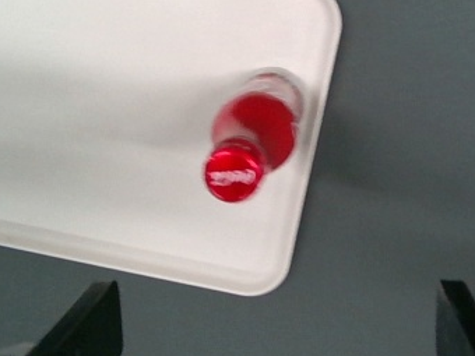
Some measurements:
Quick check: fingertips to the coke bottle, along the approach axis, how far? Measure in centimetres. Answer: Around 11.7 cm to go.
What move do the gripper fingers need, in their own frame, to reach the tray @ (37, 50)? Measure in centimetres. Answer: Shift 20.7 cm to the left, 6.2 cm up and 28.1 cm forward.
With respect to the gripper, is the coke bottle located on the left or on the right? Answer: Pretty sure it's left.
